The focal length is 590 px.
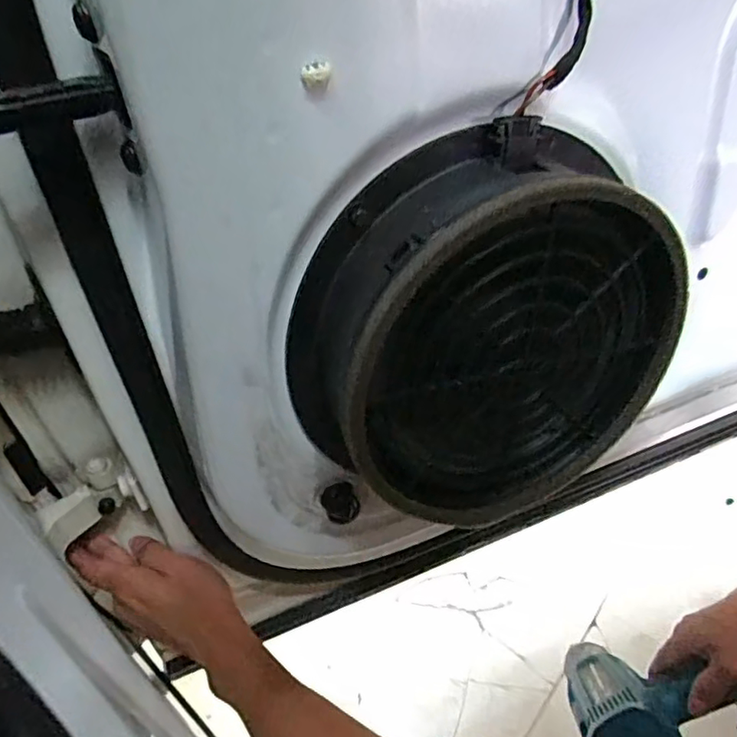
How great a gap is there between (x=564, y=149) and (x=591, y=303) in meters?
0.08

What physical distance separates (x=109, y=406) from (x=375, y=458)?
16.8 cm

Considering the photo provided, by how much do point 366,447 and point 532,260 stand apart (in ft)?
0.40

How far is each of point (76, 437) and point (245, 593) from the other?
0.694ft

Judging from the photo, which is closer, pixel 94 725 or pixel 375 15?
pixel 375 15

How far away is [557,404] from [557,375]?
0.02m

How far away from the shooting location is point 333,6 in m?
0.22

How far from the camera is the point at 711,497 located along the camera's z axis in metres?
1.00

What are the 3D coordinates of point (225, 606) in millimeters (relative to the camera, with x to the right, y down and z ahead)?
(-101, 168, 416)

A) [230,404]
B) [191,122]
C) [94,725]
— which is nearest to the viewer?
[191,122]

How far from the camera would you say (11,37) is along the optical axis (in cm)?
23.3

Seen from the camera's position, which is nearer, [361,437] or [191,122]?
[191,122]

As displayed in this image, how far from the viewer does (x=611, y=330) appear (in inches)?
12.89

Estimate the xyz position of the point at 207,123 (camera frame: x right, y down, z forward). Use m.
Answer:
(-0.062, -0.094, 0.226)

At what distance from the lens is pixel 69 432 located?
412 millimetres

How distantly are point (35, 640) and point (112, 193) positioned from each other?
0.849 feet

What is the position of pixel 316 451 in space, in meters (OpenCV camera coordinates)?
(-0.031, 0.050, 0.351)

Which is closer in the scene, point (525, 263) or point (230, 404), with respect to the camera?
point (525, 263)

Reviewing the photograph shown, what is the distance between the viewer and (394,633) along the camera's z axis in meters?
0.84

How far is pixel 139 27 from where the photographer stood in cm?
20.0

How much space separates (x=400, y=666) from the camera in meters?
0.81

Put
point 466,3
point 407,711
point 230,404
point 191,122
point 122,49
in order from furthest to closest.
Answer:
point 407,711, point 230,404, point 466,3, point 191,122, point 122,49

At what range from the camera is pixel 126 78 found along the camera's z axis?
209 mm
